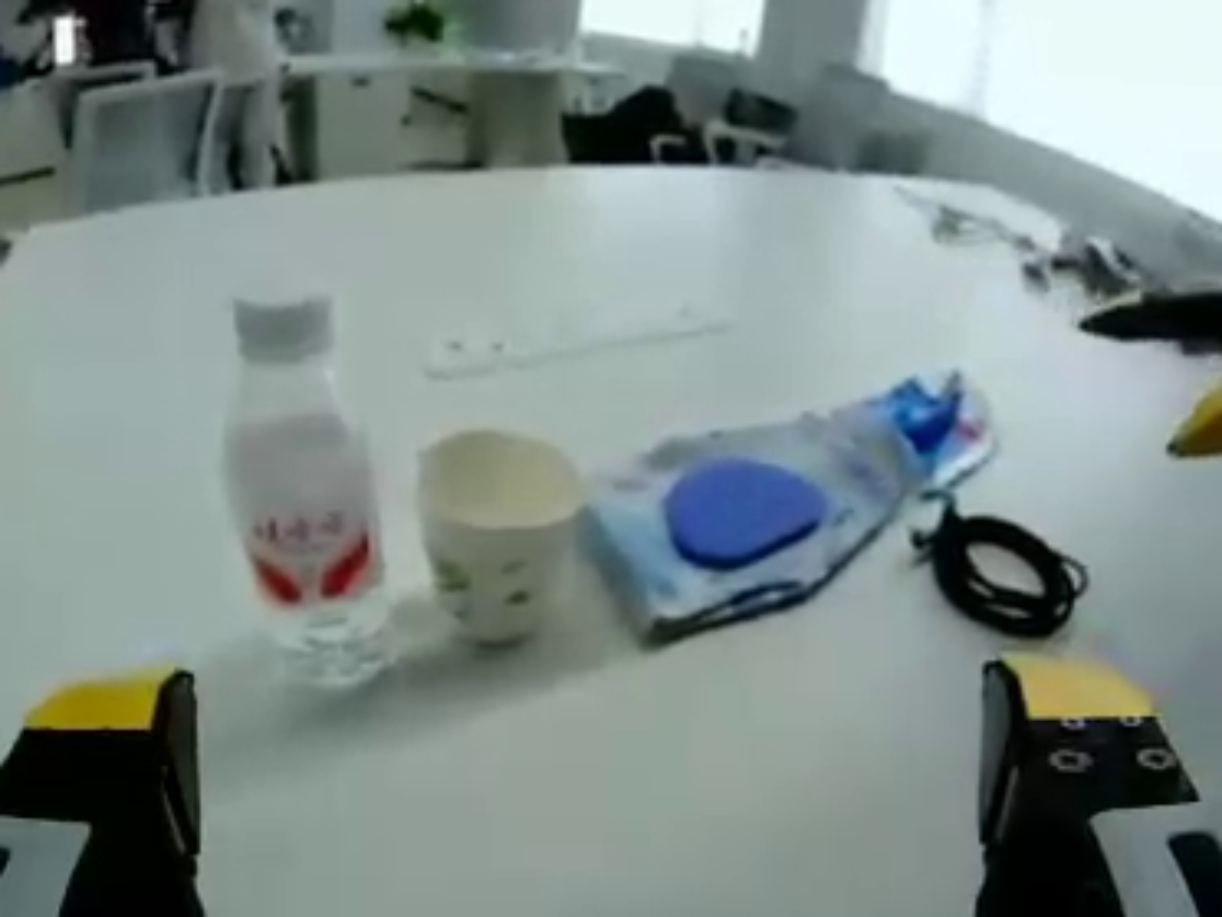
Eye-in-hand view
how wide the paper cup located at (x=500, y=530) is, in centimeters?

6.1 centimeters

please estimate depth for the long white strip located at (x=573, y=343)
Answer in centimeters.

About 58.6 centimeters.

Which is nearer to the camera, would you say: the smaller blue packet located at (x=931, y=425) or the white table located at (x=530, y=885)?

It looks like the white table is nearer.

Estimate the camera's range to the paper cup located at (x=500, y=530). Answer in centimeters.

Roughly 26.8 centimeters from the viewpoint.

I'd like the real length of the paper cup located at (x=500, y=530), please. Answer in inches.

Estimated 3.8 inches.

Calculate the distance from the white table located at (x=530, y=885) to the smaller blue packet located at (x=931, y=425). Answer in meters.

Roughly 0.424 meters.

